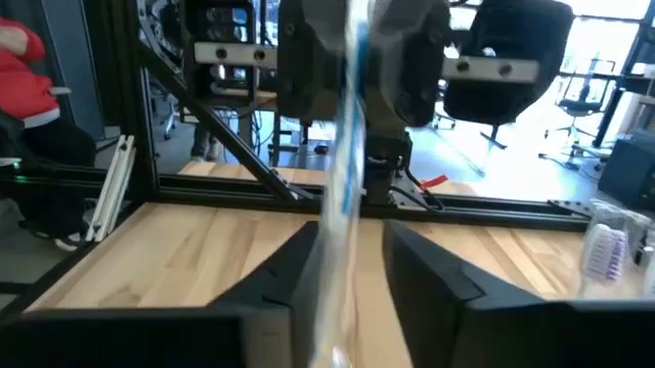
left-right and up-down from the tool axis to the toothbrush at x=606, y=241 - right: 0.145 m and down: 0.040 m
